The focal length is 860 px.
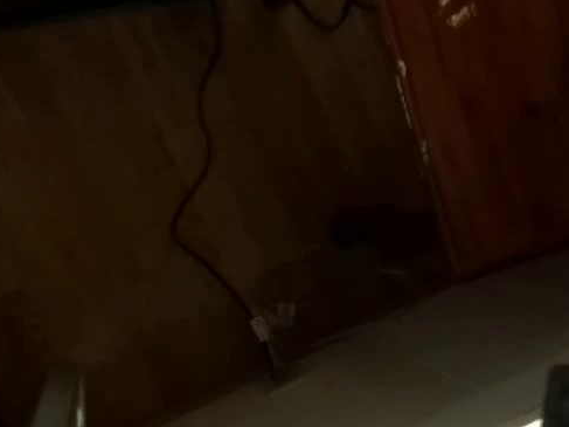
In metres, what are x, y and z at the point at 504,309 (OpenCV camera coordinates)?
(0.242, 0.109, 1.002)

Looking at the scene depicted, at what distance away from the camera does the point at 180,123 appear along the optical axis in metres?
1.28

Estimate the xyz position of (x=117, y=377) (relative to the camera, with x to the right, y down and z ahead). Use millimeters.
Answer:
(-252, 246, 1259)

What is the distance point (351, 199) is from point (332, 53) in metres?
0.21

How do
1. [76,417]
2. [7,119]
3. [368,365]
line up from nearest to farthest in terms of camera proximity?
[76,417]
[368,365]
[7,119]

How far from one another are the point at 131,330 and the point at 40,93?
0.38 metres

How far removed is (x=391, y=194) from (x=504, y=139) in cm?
50.1

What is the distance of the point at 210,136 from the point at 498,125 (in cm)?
55.7

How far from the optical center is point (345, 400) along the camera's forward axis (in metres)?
0.93

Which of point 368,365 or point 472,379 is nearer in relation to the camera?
point 472,379

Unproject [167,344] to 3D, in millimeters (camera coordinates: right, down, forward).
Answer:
(-176, 197, 1271)

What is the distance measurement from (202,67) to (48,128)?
0.799 ft

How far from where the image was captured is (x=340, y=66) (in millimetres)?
1305

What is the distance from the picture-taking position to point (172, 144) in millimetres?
1275

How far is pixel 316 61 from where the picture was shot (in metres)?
1.30

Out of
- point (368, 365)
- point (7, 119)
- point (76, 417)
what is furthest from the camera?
point (7, 119)

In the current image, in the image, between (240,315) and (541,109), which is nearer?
(541,109)

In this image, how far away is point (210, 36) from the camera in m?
1.28

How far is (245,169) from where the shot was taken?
1291 mm

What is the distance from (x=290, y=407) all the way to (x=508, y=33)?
46.4cm

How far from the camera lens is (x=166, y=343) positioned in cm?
127.1

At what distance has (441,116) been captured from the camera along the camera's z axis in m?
0.81

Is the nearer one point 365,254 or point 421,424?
point 421,424
